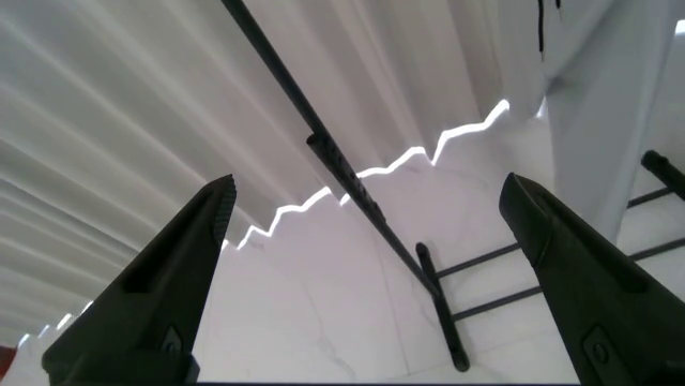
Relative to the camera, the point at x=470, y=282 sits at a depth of 102.3 centimetres.
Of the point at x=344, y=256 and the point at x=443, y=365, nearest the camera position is the point at x=443, y=365.
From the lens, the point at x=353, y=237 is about 131.9 centimetres away.
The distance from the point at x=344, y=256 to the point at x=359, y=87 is 60.2 centimetres.
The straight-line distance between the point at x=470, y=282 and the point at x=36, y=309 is 197.4 centimetres.
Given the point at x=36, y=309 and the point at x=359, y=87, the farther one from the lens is the point at x=36, y=309.
